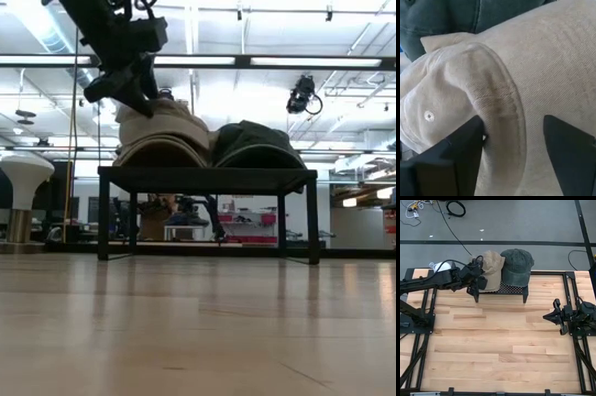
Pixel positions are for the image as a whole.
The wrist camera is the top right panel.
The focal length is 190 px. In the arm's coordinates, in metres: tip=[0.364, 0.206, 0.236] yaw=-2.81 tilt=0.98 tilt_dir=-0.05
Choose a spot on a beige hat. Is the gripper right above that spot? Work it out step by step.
Beige hat: at (555, 72)
Where the gripper would land: (515, 125)
Error right in the image ~ 0.015 m
Error up in the image ~ 0.030 m
Image right, in the arm's axes = (cos(yaw), sin(yaw)) = (cos(-2.81), sin(-2.81)) = (-0.946, -0.326)
Image up, in the arm's axes = (-sin(yaw), cos(yaw)) = (0.326, -0.946)
Move = error right * image right + error up * image up = 0.015 * (-0.946, -0.326) + 0.030 * (0.326, -0.946) = (-0.004, -0.033) m
Goal = tip + move = (0.364, 0.206) + (-0.004, -0.033) = (0.360, 0.173) m
Length of the move = sqrt((-0.004)**2 + (-0.033)**2) = 0.033 m
Lined up (within 0.02 m)? 0.033 >= 0.02, so no
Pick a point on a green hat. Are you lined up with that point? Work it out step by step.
Green hat: at (461, 7)
Where the gripper would land: (515, 125)
Error right in the image ~ -0.106 m
Error up in the image ~ 0.105 m
Image right, in the arm's axes = (cos(yaw), sin(yaw)) = (cos(-2.81), sin(-2.81)) = (-0.946, -0.326)
Image up, in the arm's axes = (-sin(yaw), cos(yaw)) = (0.326, -0.946)
Move = error right * image right + error up * image up = -0.106 * (-0.946, -0.326) + 0.105 * (0.326, -0.946) = (0.135, -0.065) m
Goal = tip + move = (0.364, 0.206) + (0.135, -0.065) = (0.499, 0.141) m
Length of the move = sqrt(0.135**2 + (-0.065)**2) = 0.150 m
Lined up (within 0.02 m)? 0.150 >= 0.02, so no
